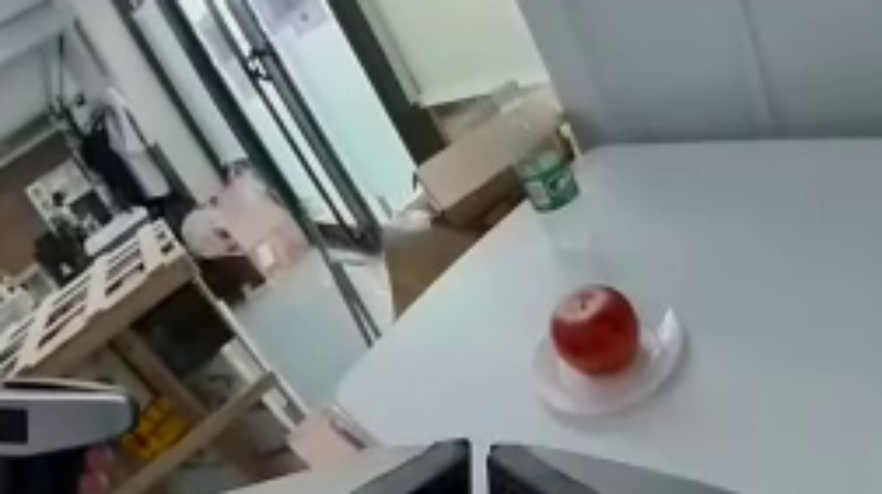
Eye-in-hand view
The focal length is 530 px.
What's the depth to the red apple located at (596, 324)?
42.8 centimetres
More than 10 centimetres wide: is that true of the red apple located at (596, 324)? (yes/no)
no
